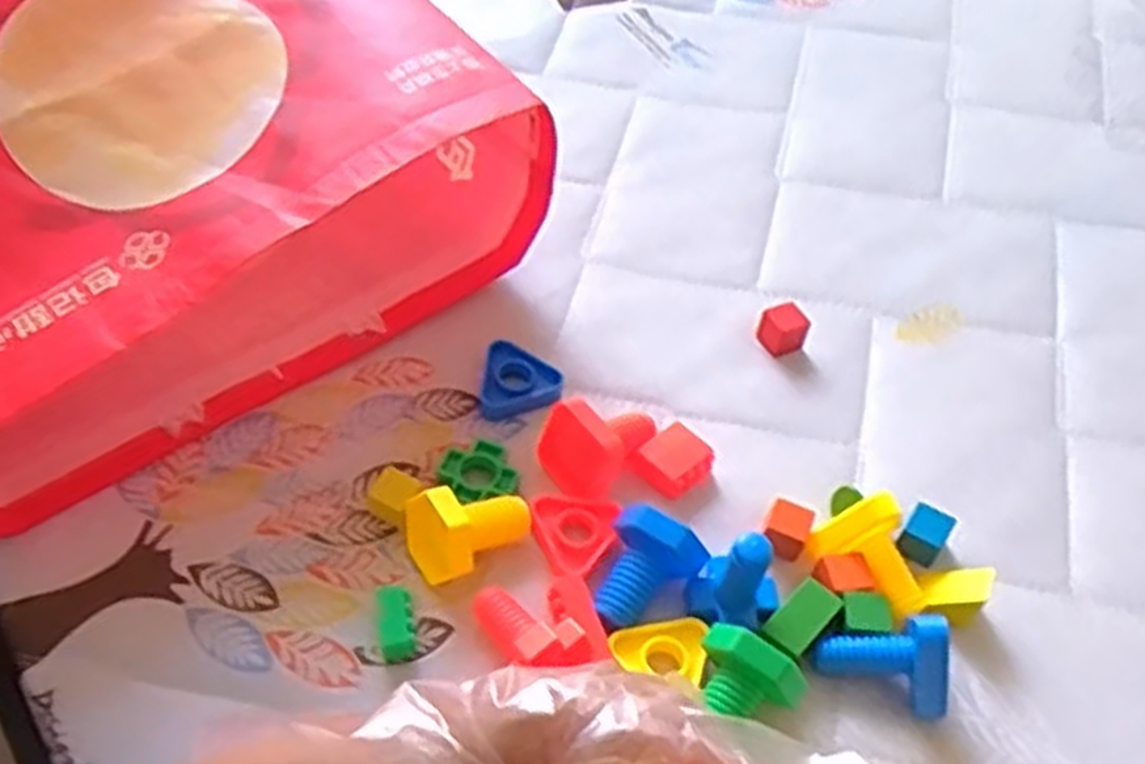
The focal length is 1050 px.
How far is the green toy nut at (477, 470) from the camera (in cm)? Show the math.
Opposite edges: (435, 474), (519, 474)
Physical span ~ 4.3 cm
Span in pixels = 519 - 435 = 84 px
Distance from the camera = focal length * physical span / span in pixels = 1050 * 4.3 / 84 = 53.8 cm
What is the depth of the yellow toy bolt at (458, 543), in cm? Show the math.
Opposite edges: (403, 529), (531, 529)
Physical span ~ 6.2 cm
Span in pixels = 531 - 403 = 128 px
Distance from the camera = focal length * physical span / span in pixels = 1050 * 6.2 / 128 = 50.9 cm
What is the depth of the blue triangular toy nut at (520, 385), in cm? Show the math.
Opposite edges: (480, 381), (563, 381)
Physical span ~ 4.4 cm
Span in pixels = 563 - 480 = 83 px
Distance from the camera = focal length * physical span / span in pixels = 1050 * 4.4 / 83 = 55.7 cm
